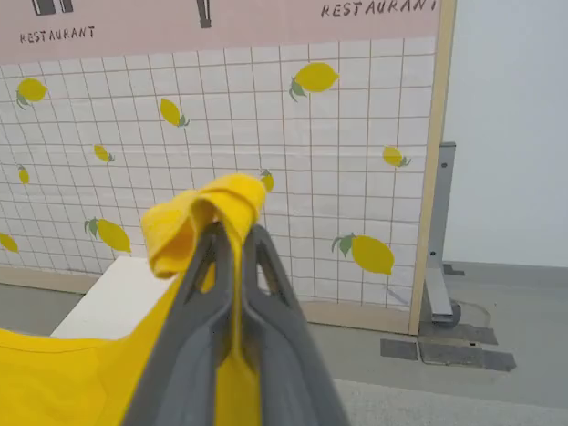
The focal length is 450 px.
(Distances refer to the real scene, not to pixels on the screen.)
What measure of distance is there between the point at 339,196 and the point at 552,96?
1.414ft

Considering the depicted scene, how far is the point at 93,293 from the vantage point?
934mm

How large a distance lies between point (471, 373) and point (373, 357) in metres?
0.176

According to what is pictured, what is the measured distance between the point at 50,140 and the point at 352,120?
636mm

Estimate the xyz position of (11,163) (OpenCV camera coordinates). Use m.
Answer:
(-0.632, -0.113, 0.968)

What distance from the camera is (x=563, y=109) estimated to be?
0.898 meters

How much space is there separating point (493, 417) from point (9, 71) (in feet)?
3.221

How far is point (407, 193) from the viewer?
33.25 inches

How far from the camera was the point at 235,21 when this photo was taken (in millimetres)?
744

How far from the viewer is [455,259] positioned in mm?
1099

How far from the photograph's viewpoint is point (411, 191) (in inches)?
33.06

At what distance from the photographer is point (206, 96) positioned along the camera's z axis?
817 mm

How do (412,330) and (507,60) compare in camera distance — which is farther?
(412,330)

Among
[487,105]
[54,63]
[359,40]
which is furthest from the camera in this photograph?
[487,105]

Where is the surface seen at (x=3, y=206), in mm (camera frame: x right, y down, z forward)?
(-699, -14, 1040)

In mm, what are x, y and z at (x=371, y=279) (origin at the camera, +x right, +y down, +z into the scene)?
(174, 134, 949)

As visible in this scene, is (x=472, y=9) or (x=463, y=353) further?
(x=463, y=353)

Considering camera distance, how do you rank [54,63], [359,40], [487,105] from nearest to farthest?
[359,40] → [54,63] → [487,105]

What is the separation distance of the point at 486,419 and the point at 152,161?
71.2 centimetres

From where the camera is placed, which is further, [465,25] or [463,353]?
[463,353]

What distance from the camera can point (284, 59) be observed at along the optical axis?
76.4 cm

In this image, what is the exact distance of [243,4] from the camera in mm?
729

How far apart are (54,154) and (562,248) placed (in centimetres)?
111.8
